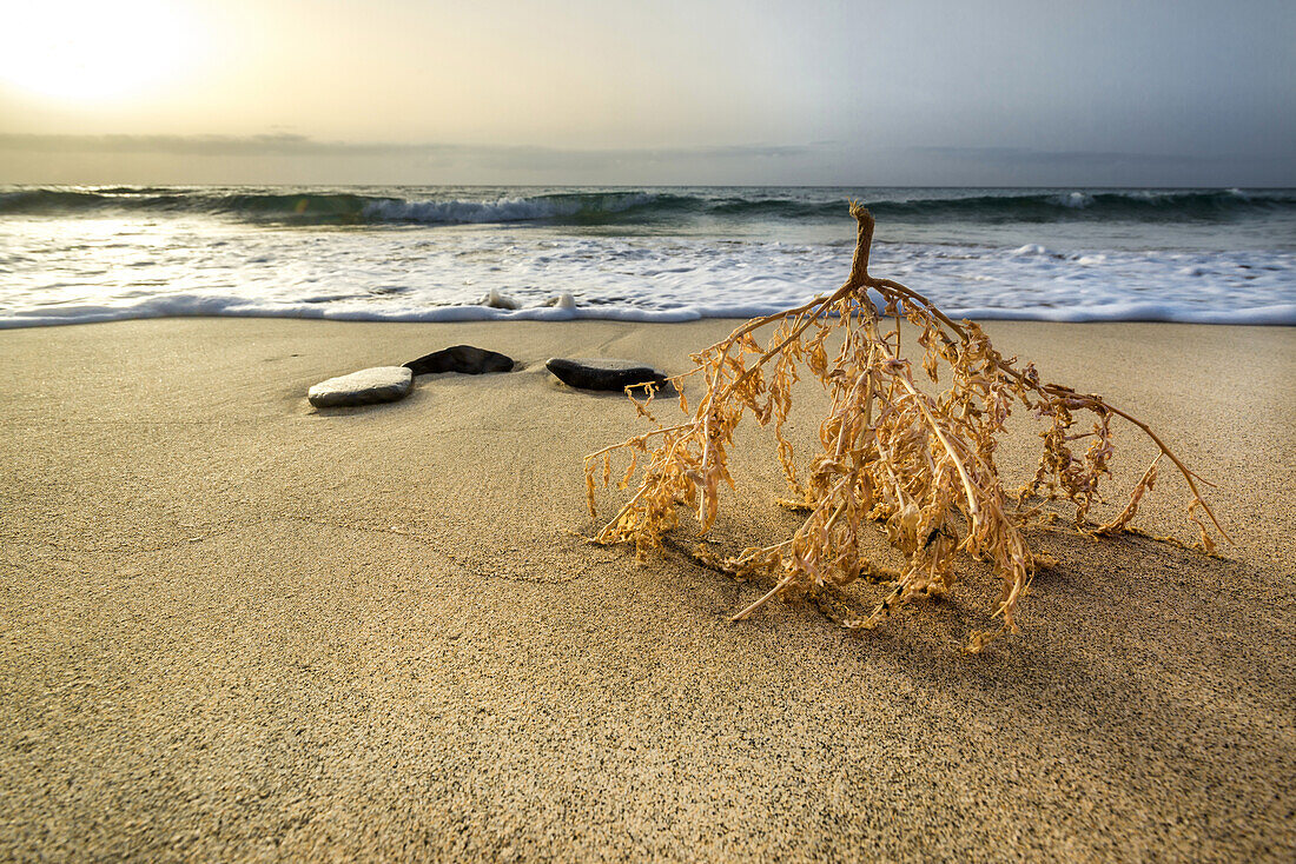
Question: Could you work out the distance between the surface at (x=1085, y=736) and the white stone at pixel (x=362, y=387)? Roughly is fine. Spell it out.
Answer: One hundred six centimetres

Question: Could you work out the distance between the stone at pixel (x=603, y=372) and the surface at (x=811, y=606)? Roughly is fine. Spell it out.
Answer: Sixty-nine centimetres

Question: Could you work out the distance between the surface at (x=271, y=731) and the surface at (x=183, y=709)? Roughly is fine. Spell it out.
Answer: Eight centimetres

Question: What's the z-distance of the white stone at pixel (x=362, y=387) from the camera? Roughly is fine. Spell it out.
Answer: One hundred twenty-eight centimetres

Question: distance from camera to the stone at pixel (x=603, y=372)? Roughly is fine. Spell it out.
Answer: One hundred thirty-six centimetres

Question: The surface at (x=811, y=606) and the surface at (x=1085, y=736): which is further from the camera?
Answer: The surface at (x=811, y=606)

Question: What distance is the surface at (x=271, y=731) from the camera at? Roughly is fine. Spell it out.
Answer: Sixty-four centimetres

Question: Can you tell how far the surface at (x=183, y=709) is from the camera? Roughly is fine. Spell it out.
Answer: Sixty-five centimetres

